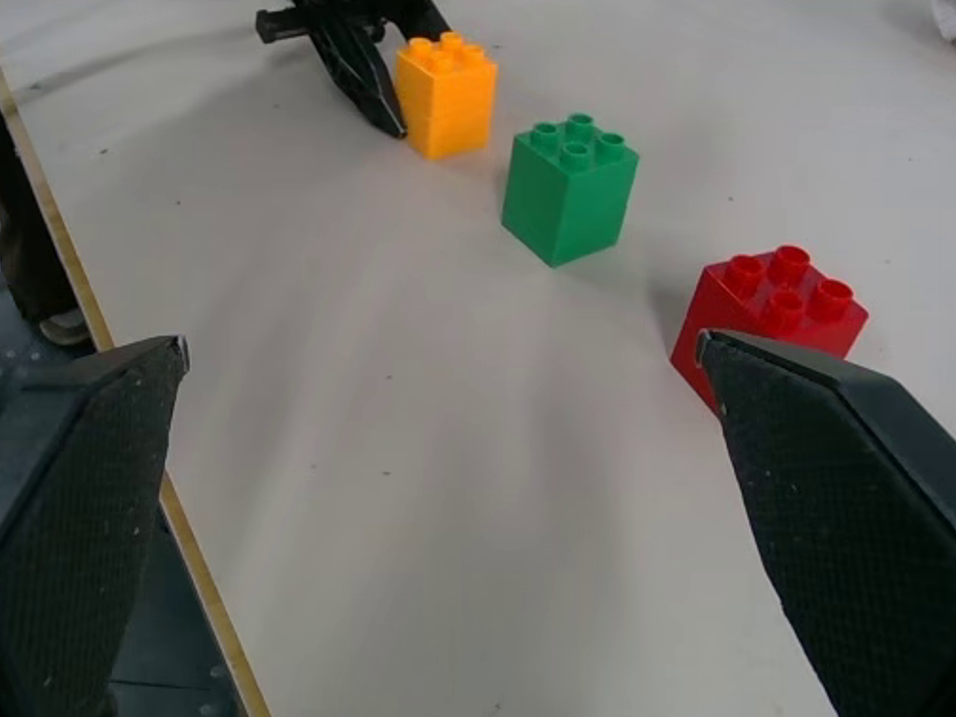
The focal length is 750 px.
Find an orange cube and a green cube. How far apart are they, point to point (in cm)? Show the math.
Orange cube: at (446, 93), depth ≈ 30.6 cm
Green cube: at (568, 188), depth ≈ 24.9 cm
Difference across the image ≈ 6.0 cm
Depth difference = 30.6 - 24.9 = 5.7 cm
Distance = √(difference across the image² + depth difference²) = √(6.0² + 5.7²) = 8.3 cm
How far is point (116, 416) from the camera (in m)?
0.078
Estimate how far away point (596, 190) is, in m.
0.255
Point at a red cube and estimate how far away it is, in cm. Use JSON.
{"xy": [772, 321], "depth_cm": 19.7}
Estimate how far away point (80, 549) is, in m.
0.068
